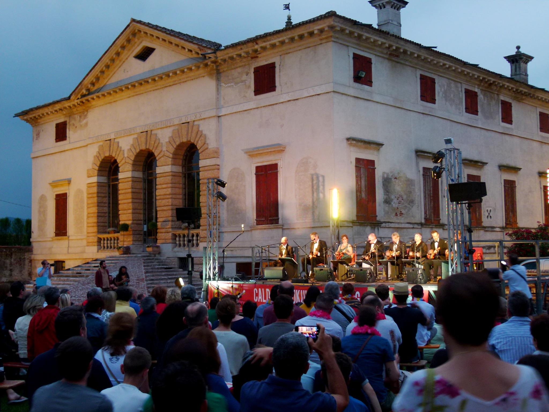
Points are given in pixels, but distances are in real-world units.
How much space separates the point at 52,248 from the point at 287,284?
78.0ft

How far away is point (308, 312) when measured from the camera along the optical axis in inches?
279

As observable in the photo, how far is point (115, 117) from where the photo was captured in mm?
25703

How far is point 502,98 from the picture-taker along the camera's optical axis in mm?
25219

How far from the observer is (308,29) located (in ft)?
61.3

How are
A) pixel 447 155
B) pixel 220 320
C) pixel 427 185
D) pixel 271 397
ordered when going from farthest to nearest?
pixel 427 185 → pixel 447 155 → pixel 220 320 → pixel 271 397

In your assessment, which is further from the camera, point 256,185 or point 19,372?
point 256,185

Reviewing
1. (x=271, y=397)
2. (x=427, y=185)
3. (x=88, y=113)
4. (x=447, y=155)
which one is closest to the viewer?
(x=271, y=397)

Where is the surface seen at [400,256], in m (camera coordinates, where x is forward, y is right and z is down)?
(16.19, 3.53, 1.41)

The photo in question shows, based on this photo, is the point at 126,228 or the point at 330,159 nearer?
the point at 330,159

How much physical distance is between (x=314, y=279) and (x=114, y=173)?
1352 centimetres

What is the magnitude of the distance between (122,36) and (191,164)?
660 centimetres

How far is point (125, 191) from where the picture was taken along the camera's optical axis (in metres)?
24.9

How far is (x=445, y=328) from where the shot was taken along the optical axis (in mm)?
2025

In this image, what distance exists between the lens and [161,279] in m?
21.5

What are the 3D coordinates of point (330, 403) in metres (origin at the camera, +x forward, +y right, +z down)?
(3.22, 0.31, 1.10)

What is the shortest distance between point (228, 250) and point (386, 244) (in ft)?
18.8

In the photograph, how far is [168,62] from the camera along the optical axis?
23531 mm

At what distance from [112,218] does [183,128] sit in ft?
21.4

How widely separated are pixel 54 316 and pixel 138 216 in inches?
742

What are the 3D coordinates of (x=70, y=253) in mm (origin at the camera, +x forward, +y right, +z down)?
(27062, -9582, 2211)

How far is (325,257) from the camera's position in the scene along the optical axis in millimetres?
17359

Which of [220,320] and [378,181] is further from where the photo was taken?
[378,181]
